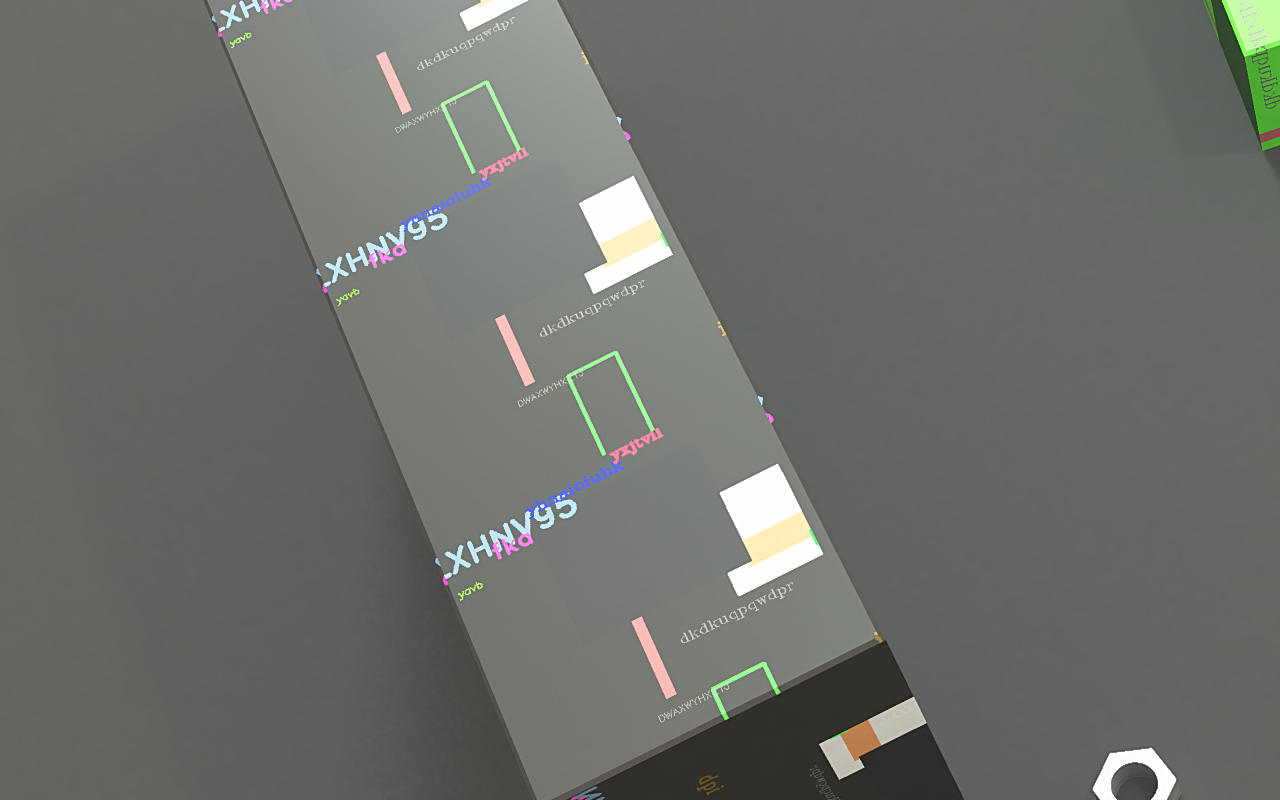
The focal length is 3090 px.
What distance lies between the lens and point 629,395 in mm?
547

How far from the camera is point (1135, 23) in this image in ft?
2.601

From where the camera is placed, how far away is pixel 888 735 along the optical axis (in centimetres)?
53.7

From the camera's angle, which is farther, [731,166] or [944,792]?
[731,166]

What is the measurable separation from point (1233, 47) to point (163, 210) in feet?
0.971

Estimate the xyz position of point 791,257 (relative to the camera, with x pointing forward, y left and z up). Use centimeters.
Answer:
(78.7, -3.9, 3.6)

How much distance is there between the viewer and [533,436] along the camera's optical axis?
0.548 metres

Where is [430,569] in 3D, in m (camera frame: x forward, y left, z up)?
(0.771, 0.052, -0.042)

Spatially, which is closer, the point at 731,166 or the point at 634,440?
the point at 634,440

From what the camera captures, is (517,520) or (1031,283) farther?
(1031,283)

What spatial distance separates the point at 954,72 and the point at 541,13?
0.751ft

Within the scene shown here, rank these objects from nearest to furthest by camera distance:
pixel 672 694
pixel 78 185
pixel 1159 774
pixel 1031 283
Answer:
1. pixel 672 694
2. pixel 1159 774
3. pixel 1031 283
4. pixel 78 185

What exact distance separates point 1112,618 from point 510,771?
0.147 meters

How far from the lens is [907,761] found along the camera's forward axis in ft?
1.798

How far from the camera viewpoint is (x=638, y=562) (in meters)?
0.530

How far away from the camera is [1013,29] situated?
2.633 ft

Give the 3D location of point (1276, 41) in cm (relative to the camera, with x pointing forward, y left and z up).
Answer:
(72.8, -15.0, 8.5)

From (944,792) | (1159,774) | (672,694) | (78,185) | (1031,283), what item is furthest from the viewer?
(78,185)

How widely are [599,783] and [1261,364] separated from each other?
280 millimetres

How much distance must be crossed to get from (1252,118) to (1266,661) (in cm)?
14.4

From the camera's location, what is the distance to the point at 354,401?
31.59 inches

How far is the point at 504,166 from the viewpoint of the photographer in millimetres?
580

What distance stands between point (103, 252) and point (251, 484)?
9.4cm
